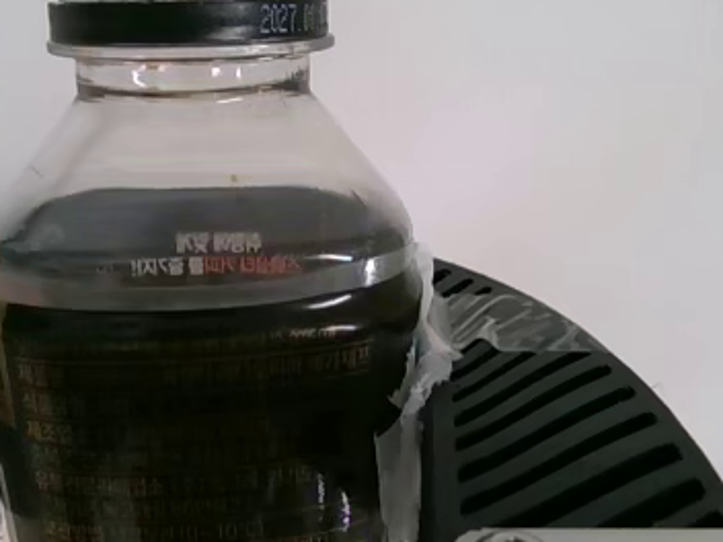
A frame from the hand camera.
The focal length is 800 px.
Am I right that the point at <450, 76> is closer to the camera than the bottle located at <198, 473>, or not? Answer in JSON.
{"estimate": false}
